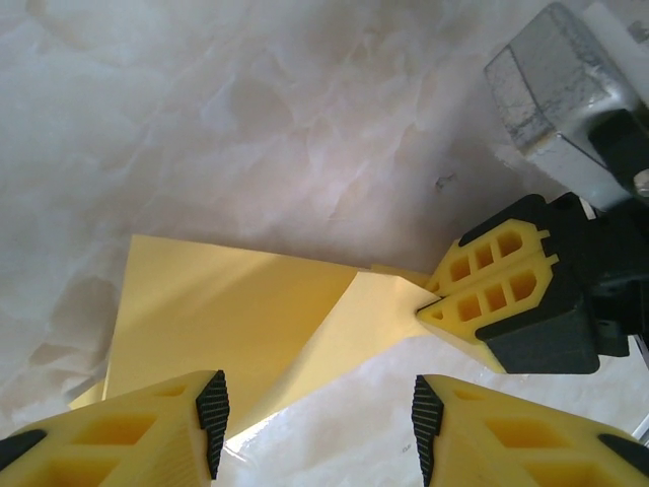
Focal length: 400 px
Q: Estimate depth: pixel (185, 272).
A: approx. 15.6 cm
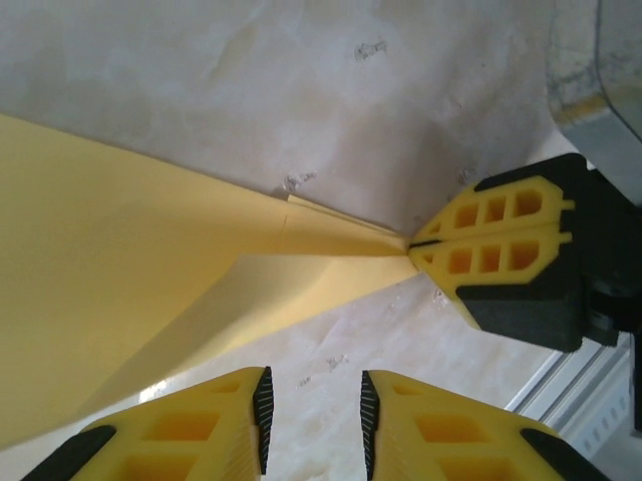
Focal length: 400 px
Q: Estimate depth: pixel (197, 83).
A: approx. 12.2 cm
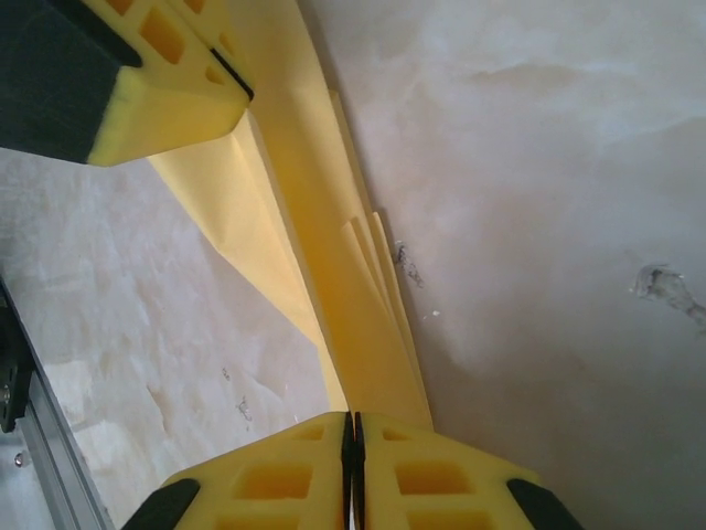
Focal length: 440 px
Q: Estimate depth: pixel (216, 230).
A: approx. 14.6 cm
